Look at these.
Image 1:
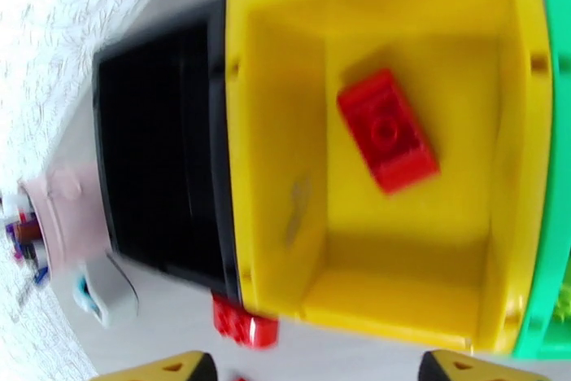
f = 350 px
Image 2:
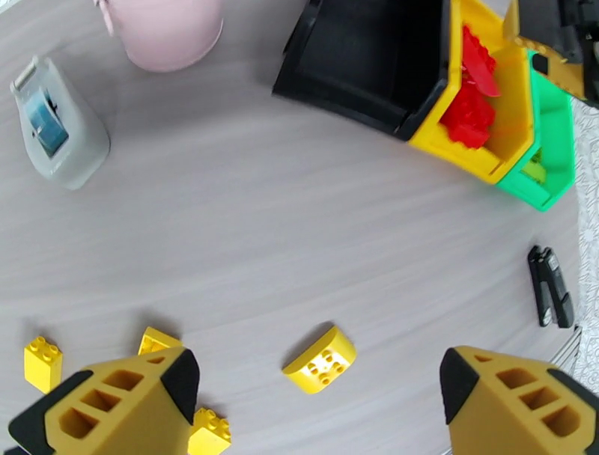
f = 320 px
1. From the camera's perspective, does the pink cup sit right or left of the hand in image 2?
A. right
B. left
B. left
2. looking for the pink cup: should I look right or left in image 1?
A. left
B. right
A. left
